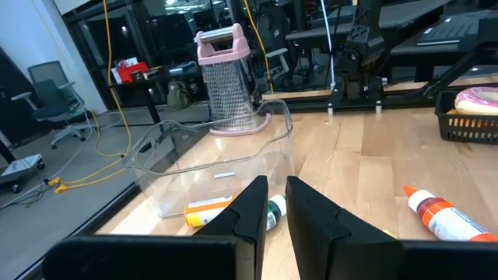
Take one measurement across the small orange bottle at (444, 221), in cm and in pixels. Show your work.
Physical size: about 3.4 cm
Edge pixels: (435, 234), (455, 207)
Apparent size = sqrt((455 - 435)^2 + (234 - 207)^2) = 34 px
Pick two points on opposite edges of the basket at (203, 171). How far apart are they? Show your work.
Physical size: about 22.6 cm
Edge pixels: (134, 175), (291, 144)
Apparent size = sqrt((291 - 134)^2 + (175 - 144)^2) = 160 px
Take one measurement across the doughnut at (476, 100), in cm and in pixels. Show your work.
Physical size: about 4.1 cm
Edge pixels: (476, 87), (476, 114)
Apparent size = 114 - 87 = 27 px
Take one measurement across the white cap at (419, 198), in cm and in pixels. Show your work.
Physical size: about 2.6 cm
Edge pixels: (410, 206), (428, 191)
Apparent size = sqrt((428 - 410)^2 + (206 - 191)^2) = 23 px
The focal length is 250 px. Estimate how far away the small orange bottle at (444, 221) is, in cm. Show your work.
Depth = focal length * physical size / apparent size = 250 * 3.4 / 34 = 25.0 cm
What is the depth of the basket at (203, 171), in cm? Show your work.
Depth = focal length * physical size / apparent size = 250 * 22.6 / 160 = 35.3 cm
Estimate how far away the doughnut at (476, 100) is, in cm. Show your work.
Depth = focal length * physical size / apparent size = 250 * 4.1 / 27 = 38.0 cm
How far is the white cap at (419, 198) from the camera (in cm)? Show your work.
Depth = focal length * physical size / apparent size = 250 * 2.6 / 23 = 28.3 cm
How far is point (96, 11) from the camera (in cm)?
371.2
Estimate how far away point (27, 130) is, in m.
3.543
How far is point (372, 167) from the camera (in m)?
0.402
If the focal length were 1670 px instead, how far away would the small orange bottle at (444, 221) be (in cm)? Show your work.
Depth = focal length * physical size / apparent size = 1670 * 3.4 / 34 = 167.0 cm
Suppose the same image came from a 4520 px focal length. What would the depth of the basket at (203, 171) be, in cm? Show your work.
Depth = focal length * physical size / apparent size = 4520 * 22.6 / 160 = 638.5 cm
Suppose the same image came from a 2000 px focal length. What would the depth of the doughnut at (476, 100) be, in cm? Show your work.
Depth = focal length * physical size / apparent size = 2000 * 4.1 / 27 = 303.7 cm
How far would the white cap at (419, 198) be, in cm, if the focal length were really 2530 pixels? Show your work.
Depth = focal length * physical size / apparent size = 2530 * 2.6 / 23 = 286.0 cm
